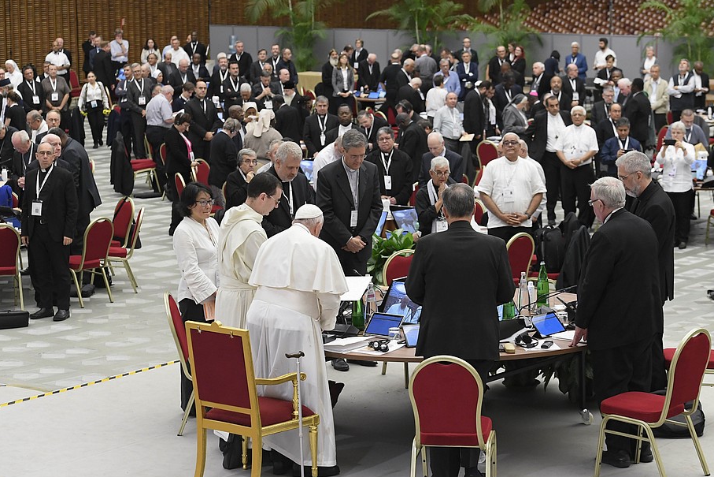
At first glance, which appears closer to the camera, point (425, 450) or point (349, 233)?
point (425, 450)

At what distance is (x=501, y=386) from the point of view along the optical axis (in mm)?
14842

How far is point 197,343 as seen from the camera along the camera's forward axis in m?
11.1

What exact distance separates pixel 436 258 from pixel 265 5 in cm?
4144

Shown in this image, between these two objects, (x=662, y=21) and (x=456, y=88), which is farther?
(x=662, y=21)

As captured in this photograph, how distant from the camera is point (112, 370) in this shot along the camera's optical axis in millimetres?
16272

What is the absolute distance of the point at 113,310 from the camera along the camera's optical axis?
1996 centimetres

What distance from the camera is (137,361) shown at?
16.7 m

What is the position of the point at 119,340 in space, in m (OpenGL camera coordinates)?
(-1.95, -0.84, -17.88)

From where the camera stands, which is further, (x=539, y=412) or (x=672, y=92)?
(x=672, y=92)

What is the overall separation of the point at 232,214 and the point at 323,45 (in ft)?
133

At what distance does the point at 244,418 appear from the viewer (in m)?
11.0

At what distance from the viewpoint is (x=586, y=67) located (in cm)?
4138

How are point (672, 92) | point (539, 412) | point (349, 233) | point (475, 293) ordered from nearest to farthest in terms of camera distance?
point (475, 293), point (539, 412), point (349, 233), point (672, 92)

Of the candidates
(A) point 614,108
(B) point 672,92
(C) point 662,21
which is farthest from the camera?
(C) point 662,21

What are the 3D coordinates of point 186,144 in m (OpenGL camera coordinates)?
(-2.13, 1.17, -27.19)

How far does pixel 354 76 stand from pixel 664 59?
29.7 feet

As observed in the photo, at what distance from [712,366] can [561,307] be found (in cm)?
96

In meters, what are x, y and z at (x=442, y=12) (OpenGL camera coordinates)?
(1.99, 5.29, -51.05)

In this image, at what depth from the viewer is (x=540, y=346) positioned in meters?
11.6

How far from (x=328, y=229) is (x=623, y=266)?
17.2 feet

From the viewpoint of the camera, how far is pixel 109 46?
45.2 m

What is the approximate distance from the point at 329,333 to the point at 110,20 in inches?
1573
